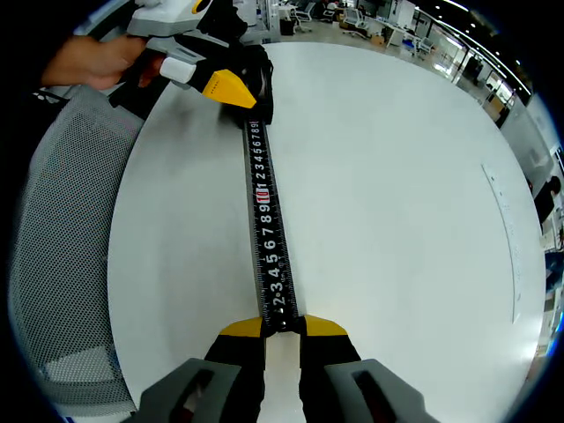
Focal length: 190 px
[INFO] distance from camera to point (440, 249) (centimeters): 13.2
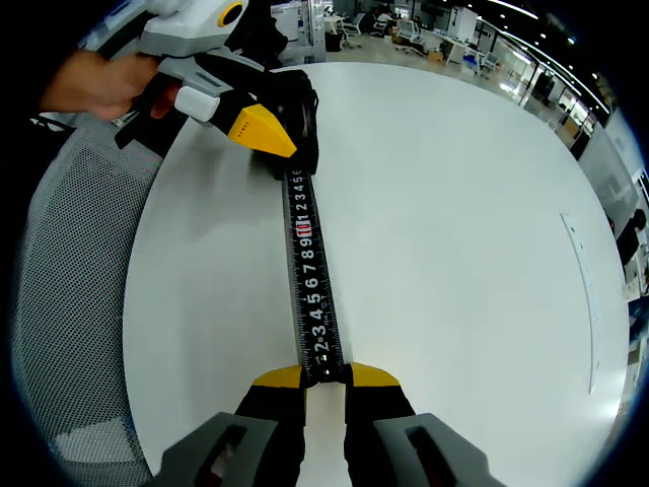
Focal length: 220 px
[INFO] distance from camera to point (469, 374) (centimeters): 11.4
